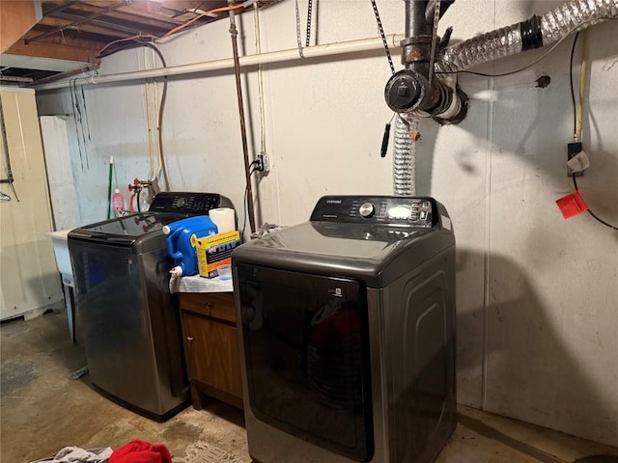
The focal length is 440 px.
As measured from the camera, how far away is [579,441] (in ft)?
6.26

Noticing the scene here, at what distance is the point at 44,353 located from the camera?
307 centimetres

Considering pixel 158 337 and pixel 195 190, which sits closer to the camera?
pixel 158 337

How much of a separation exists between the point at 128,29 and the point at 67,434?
7.96 ft

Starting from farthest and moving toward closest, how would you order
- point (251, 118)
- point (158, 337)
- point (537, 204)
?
1. point (251, 118)
2. point (158, 337)
3. point (537, 204)

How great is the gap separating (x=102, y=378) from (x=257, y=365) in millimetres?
1270

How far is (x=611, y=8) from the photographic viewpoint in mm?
1375

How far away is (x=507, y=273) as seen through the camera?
199 centimetres

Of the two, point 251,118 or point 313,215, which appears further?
point 251,118

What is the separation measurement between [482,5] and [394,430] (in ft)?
5.59

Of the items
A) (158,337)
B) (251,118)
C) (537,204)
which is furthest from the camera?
(251,118)

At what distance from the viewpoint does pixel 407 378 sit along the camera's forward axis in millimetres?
1548

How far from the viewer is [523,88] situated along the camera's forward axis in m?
1.82

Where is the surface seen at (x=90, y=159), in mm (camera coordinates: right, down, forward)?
(-1821, -599, 3674)

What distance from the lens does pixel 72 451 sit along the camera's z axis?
185 centimetres

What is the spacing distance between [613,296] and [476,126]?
2.91 ft

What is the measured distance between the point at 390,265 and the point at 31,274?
342cm

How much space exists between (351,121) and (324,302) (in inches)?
45.4

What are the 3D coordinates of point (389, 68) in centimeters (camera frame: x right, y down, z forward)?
(38, -77, 209)

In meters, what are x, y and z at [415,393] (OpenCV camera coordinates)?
(0.39, 0.60, 1.62)

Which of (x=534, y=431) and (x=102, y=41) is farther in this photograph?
(x=102, y=41)

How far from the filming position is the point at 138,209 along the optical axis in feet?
11.0

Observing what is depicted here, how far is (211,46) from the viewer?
2.69m
